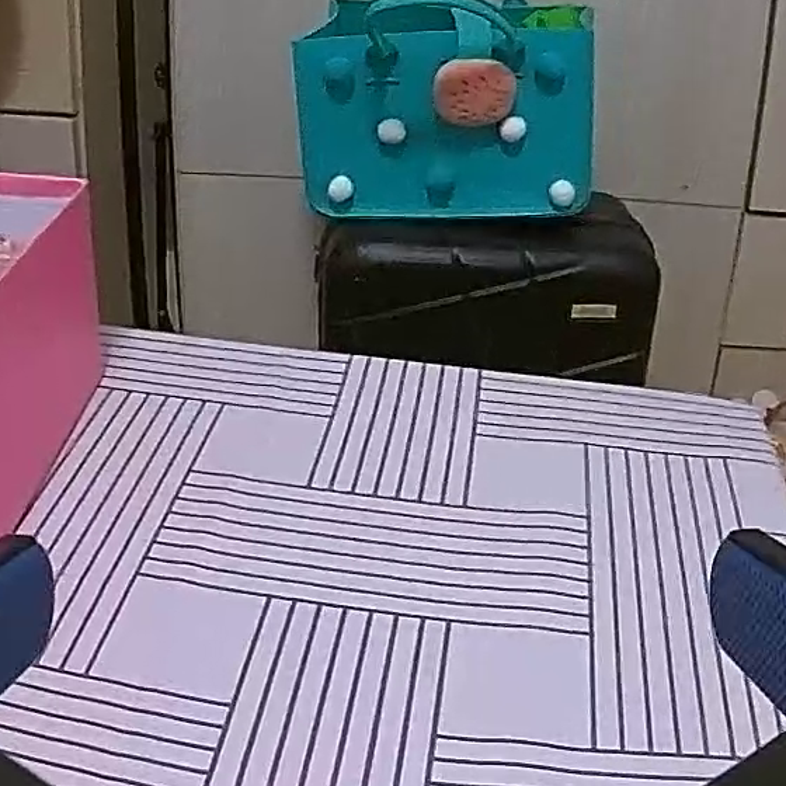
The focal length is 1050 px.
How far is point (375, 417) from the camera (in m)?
0.523
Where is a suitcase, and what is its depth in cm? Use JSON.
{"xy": [493, 289], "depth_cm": 105.3}
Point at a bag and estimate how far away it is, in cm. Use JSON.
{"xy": [444, 107], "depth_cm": 100.2}
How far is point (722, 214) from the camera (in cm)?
123.7
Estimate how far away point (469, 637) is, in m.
0.384
